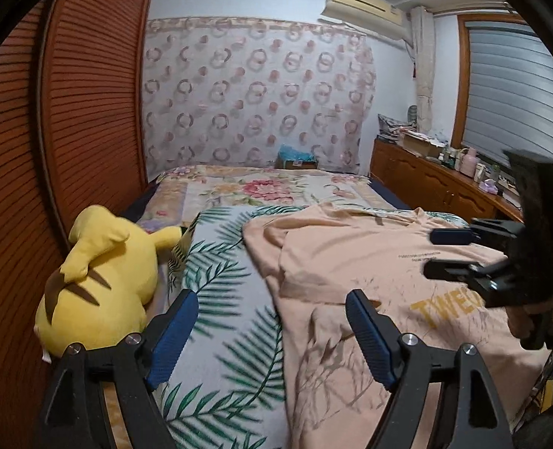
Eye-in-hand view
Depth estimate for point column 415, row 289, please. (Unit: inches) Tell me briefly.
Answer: About 10.3 inches from the camera.
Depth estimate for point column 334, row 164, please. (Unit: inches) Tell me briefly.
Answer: About 91.6 inches from the camera.
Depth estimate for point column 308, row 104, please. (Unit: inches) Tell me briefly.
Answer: About 78.6 inches from the camera.
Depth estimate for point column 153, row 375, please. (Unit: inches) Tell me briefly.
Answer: About 2.3 inches from the camera.
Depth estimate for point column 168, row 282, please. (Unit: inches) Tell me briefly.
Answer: About 21.8 inches from the camera.
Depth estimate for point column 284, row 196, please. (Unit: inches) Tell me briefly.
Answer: About 46.3 inches from the camera.
